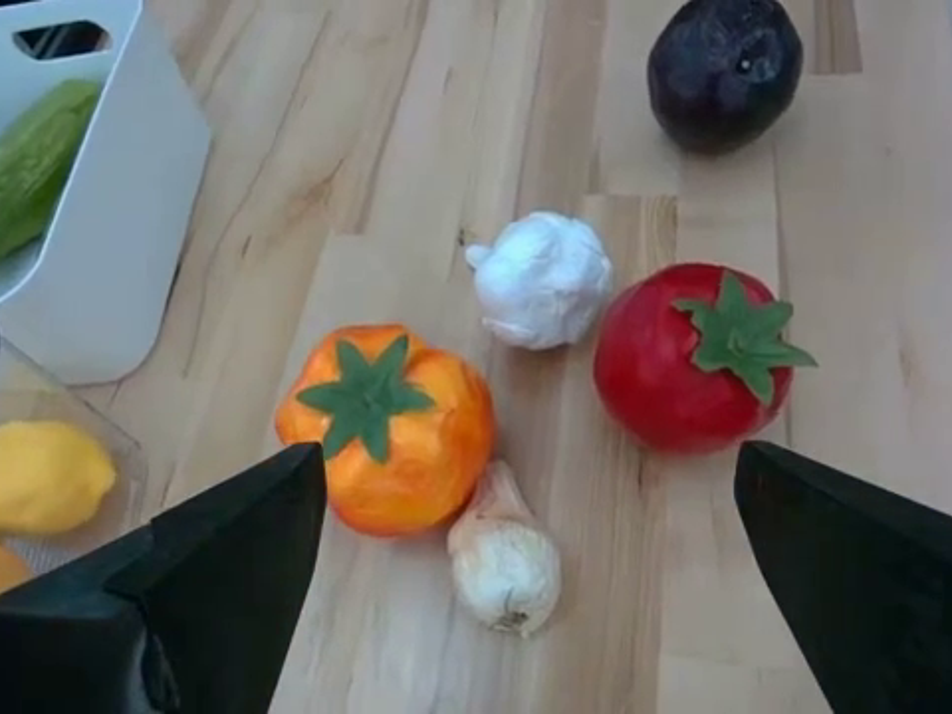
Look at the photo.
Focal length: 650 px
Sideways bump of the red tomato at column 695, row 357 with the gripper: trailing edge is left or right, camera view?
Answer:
left
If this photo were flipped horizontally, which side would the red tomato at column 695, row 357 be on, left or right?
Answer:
left
